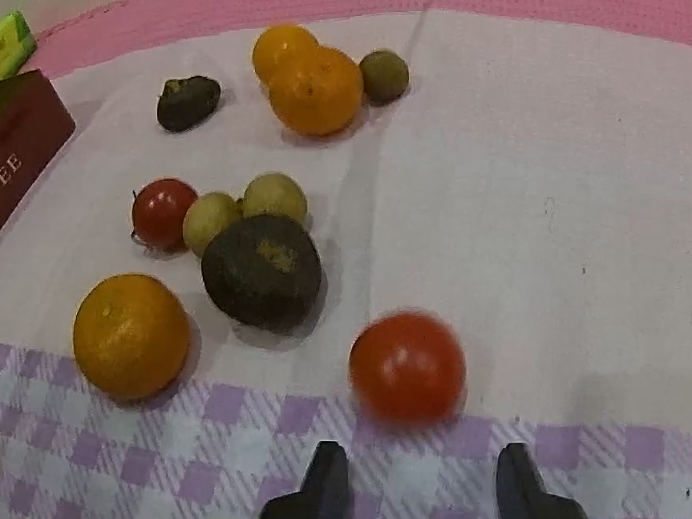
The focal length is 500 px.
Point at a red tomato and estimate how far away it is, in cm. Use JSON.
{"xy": [406, 362], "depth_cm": 11.9}
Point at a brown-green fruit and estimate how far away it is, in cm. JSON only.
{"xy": [383, 69], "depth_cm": 19.8}
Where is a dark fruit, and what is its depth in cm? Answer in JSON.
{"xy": [263, 275], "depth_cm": 13.9}
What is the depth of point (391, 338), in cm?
12.2
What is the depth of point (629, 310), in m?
0.150
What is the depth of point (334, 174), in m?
0.190
